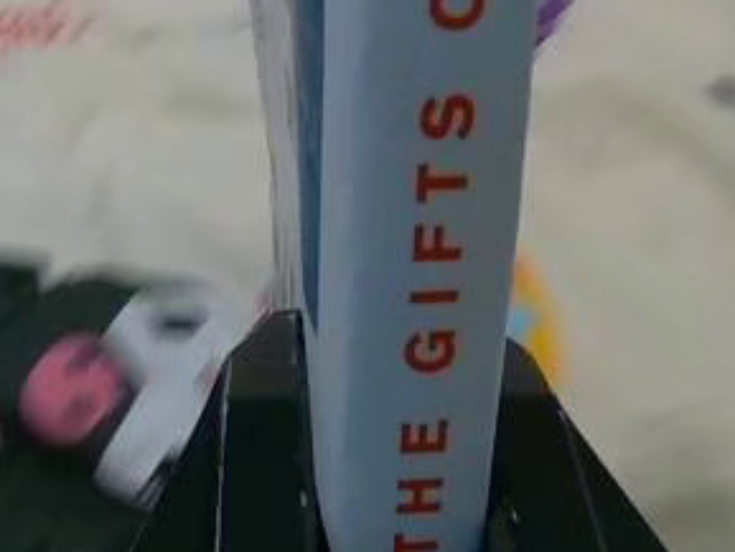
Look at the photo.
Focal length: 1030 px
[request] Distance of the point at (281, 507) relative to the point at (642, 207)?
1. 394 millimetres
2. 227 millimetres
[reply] 1. 394 millimetres
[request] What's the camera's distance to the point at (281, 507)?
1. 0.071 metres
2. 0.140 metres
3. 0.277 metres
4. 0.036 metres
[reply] 1. 0.071 metres
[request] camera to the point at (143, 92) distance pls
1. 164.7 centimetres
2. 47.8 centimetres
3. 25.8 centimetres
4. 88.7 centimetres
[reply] 2. 47.8 centimetres
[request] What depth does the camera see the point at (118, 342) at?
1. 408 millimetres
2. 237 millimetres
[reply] 1. 408 millimetres
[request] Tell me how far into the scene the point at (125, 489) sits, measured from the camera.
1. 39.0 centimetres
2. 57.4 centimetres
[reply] 1. 39.0 centimetres
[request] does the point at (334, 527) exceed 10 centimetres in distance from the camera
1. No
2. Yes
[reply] 1. No
